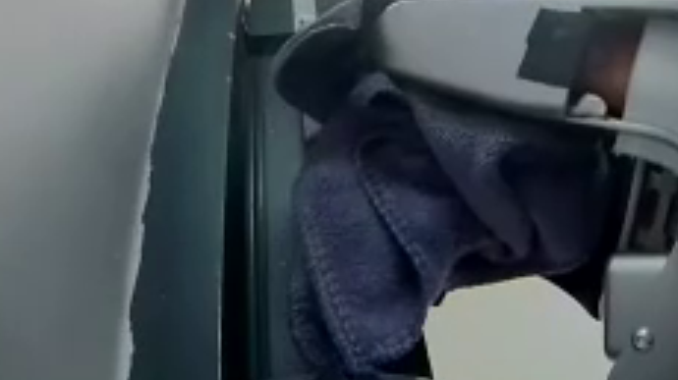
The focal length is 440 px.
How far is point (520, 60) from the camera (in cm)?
10.5
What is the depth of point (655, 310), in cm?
8.8
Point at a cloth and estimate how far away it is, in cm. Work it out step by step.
Location: (423, 195)
Edge pixels: (296, 185), (605, 166)
Size in the image = √((605 − 296)² + (185 − 166)²) = 310 px
True size ≈ 9.4 cm
Distance = focal length × true size / size in the image = 440 × 9.4 / 310 = 13.3 cm
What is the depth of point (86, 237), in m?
0.120
